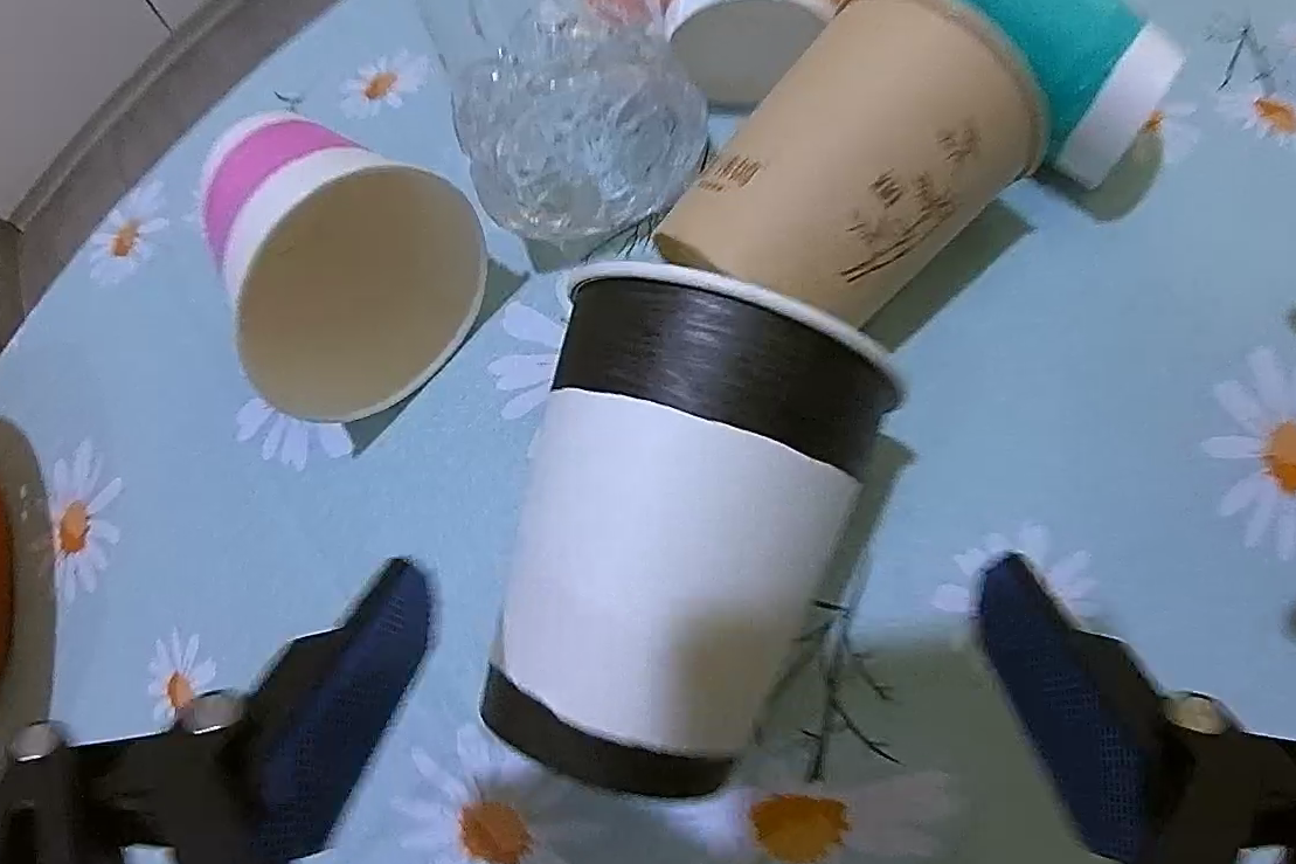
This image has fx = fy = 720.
[request] After a vertical flip of this frame, where would the pink cup at (353, 258) appear: left or right?
[reply] Left
[request] If a sideways scanning beam hits the beige mug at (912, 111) after the pink cup at (353, 258), is it travelling toward the right or left?
[reply] Right
[request] If the camera photo were rotated 180 degrees, which side of the black-and-white paper cup at (709, 416) would the beige mug appear on: left or right?
[reply] Left
[request] If the teal-banded cup at (1100, 63) were slid sideways to the farther side edge of the photo, which edge would it reach, right or left?
[reply] Left
[request] If the teal-banded cup at (1100, 63) and the black-and-white paper cup at (709, 416) swapped places, on which side of the teal-banded cup at (1100, 63) would the black-and-white paper cup at (709, 416) then be in the image, left or right?
[reply] Right
